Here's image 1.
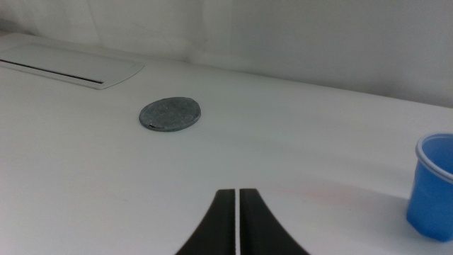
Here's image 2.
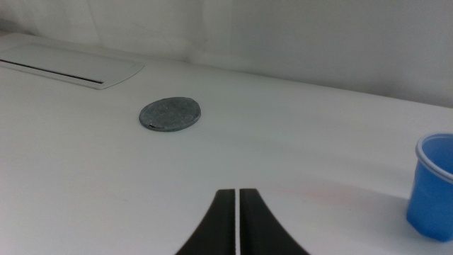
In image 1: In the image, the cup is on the right.
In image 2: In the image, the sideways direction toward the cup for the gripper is right.
